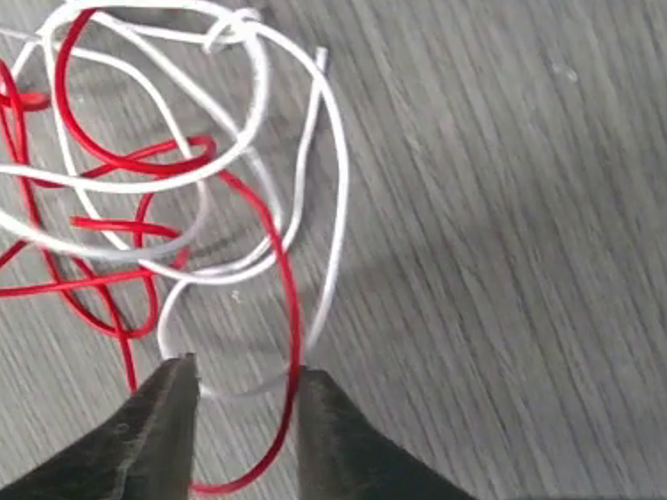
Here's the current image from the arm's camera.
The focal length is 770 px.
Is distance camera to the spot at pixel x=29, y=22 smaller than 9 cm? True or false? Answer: false
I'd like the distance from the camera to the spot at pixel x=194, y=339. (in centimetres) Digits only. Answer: 18
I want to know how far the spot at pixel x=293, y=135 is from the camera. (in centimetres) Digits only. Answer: 16
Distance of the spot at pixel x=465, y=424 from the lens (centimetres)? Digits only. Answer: 17
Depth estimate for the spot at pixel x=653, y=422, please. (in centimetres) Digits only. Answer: 16
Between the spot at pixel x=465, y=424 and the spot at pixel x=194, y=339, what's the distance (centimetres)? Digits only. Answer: 7
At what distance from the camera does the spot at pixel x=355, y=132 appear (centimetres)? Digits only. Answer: 16
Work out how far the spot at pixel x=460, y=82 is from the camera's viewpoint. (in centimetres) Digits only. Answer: 15
